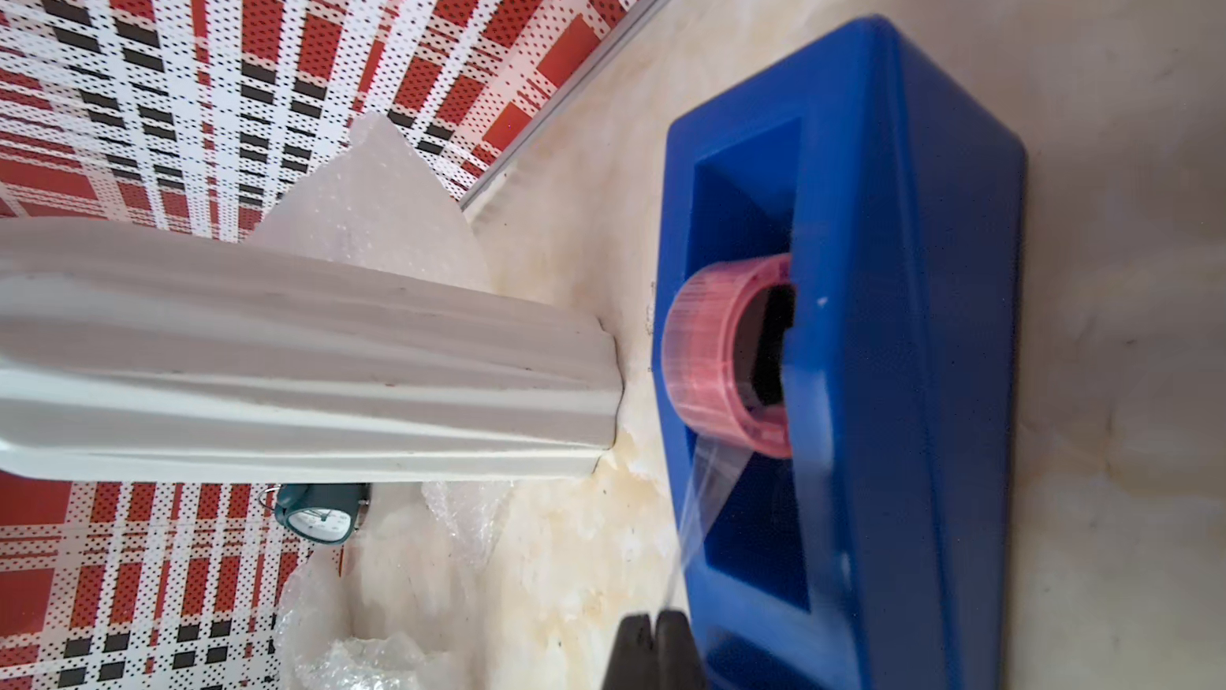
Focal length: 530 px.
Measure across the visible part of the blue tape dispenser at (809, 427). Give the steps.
Actual size ~ 7.5 cm
Opposite edges: (661, 420), (1011, 437)
Apparent size = sqrt((1011 - 661)**2 + (437 - 420)**2) = 350 px
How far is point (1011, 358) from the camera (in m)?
0.117
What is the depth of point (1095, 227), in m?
0.115
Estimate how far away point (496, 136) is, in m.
0.485
